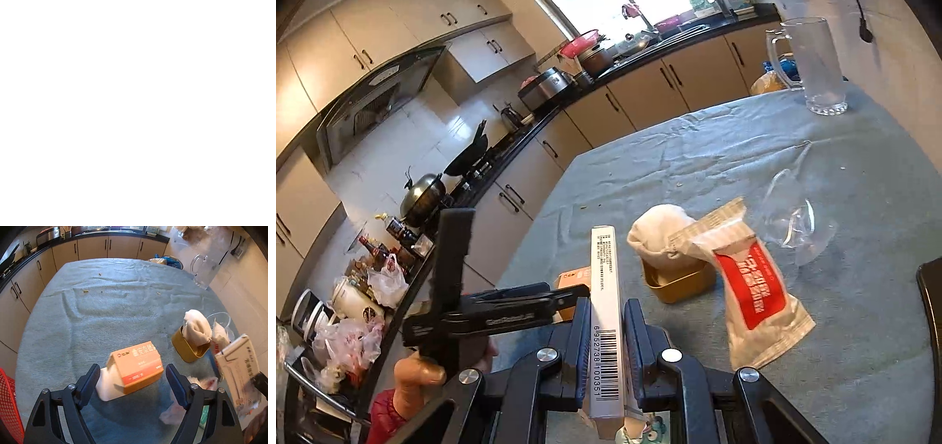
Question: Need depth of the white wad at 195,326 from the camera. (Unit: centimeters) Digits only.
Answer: 12.2

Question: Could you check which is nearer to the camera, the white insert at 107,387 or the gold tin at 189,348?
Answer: white insert

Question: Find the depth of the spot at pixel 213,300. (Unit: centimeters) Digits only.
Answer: 31.3

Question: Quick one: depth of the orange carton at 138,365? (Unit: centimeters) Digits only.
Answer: 10.1

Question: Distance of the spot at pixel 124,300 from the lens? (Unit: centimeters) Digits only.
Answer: 20.2

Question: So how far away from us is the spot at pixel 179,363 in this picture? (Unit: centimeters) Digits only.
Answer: 15.7

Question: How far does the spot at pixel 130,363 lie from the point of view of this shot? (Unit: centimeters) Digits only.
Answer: 10.1

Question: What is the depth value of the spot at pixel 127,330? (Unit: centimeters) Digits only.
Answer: 16.9

